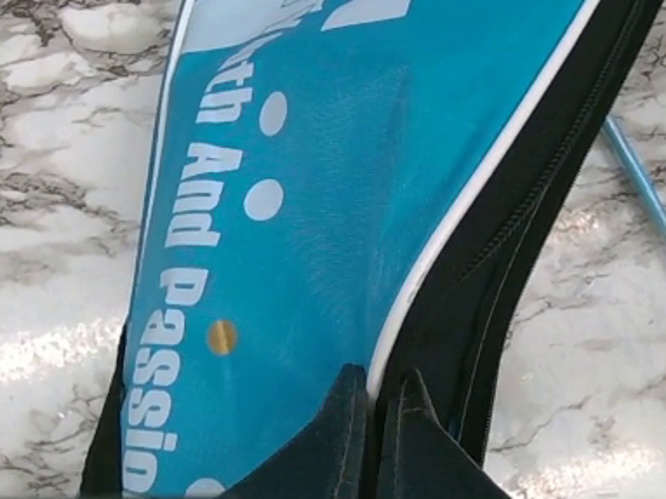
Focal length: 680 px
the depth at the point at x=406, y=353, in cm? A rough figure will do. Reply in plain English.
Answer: Measured from the camera, the point at x=406, y=353 is 13 cm away.
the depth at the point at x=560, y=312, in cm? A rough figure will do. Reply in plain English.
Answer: Measured from the camera, the point at x=560, y=312 is 31 cm away.
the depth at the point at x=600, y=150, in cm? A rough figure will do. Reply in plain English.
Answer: Measured from the camera, the point at x=600, y=150 is 33 cm away.
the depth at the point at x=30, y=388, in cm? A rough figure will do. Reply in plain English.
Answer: Measured from the camera, the point at x=30, y=388 is 29 cm away.
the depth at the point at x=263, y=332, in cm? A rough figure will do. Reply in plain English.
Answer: Measured from the camera, the point at x=263, y=332 is 17 cm away.
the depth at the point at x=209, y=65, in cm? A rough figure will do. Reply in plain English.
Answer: Measured from the camera, the point at x=209, y=65 is 23 cm away.
